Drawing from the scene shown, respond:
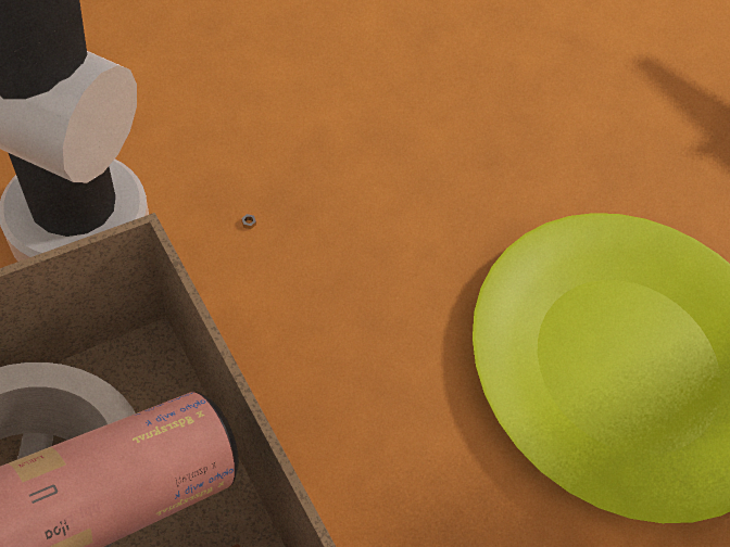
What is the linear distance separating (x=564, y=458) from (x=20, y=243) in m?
0.391

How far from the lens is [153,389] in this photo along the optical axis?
570 millimetres

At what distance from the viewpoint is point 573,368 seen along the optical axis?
2.010 feet

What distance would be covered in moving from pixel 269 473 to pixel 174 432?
7.6 cm

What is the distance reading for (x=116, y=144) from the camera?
534 millimetres

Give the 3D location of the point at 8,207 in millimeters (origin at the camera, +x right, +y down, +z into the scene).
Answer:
(-242, -45, 591)

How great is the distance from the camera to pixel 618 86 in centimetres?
77.5

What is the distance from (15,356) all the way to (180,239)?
146 millimetres

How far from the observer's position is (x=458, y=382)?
60.1 cm

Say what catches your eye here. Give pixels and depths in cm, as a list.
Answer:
- plate (636,368): 61.9 cm

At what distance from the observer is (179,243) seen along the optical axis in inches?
24.93

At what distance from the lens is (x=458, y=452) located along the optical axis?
0.574 meters

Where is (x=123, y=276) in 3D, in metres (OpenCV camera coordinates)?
(-0.148, 0.002, 0.530)

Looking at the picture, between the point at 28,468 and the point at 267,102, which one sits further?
the point at 267,102

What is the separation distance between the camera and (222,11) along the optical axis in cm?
76.2

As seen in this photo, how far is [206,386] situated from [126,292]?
0.079 metres
